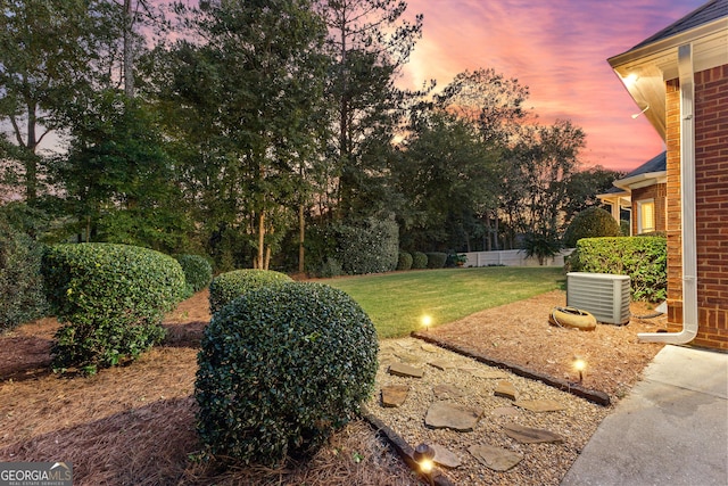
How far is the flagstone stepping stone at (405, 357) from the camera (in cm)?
360.5
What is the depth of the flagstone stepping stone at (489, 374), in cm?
315.2
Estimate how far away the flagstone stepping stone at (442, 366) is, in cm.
337.9
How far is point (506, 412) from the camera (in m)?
2.44
